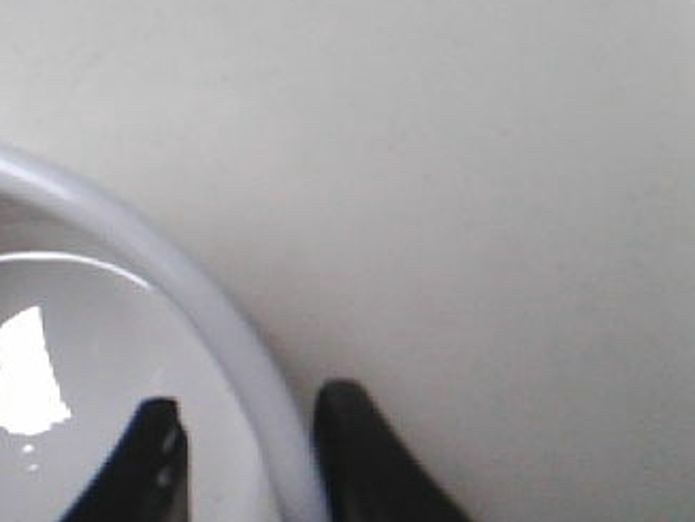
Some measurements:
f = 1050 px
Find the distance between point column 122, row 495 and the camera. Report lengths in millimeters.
90 mm

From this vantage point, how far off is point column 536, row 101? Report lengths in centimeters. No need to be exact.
20 cm

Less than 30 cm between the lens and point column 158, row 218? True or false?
true

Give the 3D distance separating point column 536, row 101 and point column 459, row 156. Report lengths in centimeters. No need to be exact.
2 cm

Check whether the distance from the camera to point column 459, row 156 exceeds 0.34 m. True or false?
false

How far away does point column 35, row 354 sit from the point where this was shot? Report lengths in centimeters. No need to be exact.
18 cm

